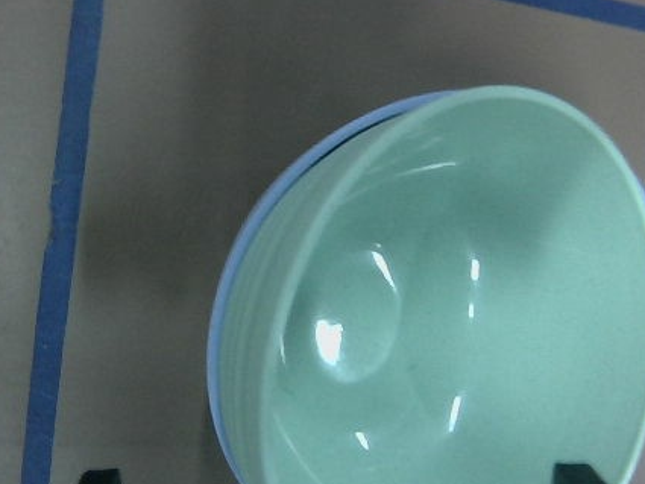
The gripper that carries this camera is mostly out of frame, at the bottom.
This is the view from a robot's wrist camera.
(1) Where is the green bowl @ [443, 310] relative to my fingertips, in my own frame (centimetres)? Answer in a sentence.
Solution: Measured from the fingertips in the gripper frame, the green bowl lies 5.1 centimeters right, 1.4 centimeters up and 11.5 centimeters forward.
